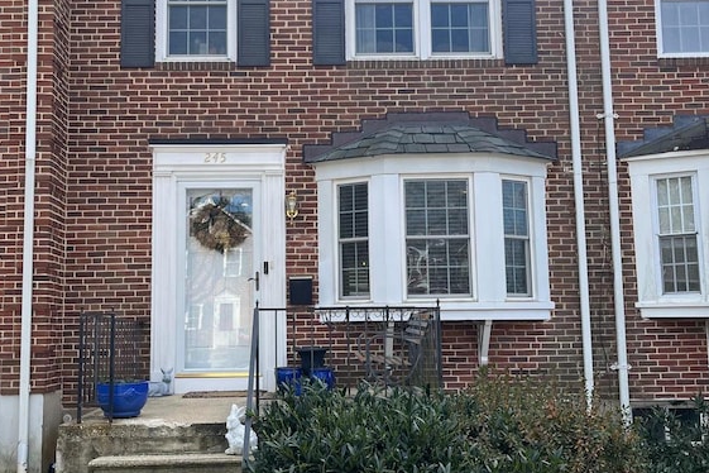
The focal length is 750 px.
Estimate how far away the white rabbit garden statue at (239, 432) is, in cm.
562.1
